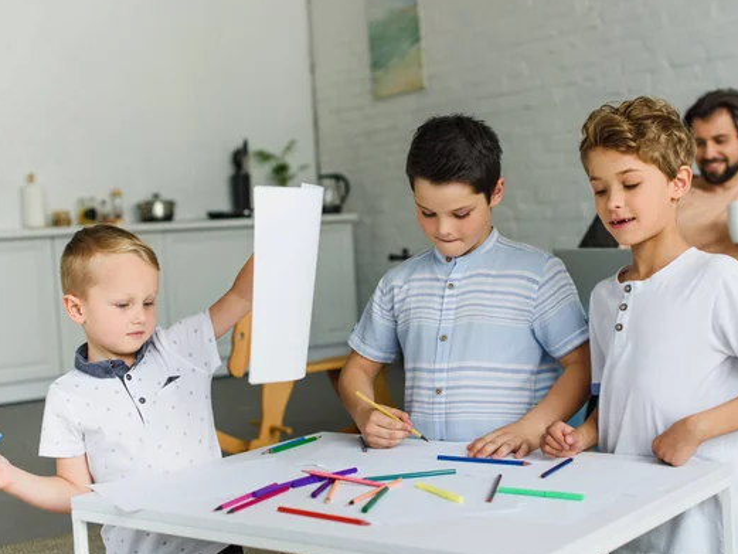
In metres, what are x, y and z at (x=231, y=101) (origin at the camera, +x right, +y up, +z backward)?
(-0.90, 1.15, -6.75)

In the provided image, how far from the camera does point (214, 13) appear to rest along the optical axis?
668cm

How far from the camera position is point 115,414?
158 cm

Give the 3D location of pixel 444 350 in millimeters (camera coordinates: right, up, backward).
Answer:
(130, -128, -1785)

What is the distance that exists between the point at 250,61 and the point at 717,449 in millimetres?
5744

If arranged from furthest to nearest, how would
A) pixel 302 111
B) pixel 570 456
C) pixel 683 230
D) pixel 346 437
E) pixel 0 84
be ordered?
pixel 302 111
pixel 0 84
pixel 683 230
pixel 346 437
pixel 570 456

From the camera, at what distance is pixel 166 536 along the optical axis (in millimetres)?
1568

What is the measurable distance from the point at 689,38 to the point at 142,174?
11.1 feet

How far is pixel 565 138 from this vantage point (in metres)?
5.26

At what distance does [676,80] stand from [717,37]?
0.90ft

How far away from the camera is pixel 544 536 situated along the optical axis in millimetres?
1036

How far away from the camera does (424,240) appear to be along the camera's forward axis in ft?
20.5

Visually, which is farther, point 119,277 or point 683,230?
point 683,230

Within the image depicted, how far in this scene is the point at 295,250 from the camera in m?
1.41

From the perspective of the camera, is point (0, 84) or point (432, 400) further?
point (0, 84)

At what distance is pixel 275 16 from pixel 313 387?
269cm

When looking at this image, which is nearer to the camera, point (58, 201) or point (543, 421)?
point (543, 421)

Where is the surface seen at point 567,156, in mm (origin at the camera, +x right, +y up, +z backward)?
(1013, 615, -5260)

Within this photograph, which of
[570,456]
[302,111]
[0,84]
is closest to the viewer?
[570,456]

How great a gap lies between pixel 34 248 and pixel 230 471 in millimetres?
4305

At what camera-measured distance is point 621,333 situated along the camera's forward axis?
157 cm

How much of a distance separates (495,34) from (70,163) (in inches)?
102

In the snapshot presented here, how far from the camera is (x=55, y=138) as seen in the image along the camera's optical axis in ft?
19.9
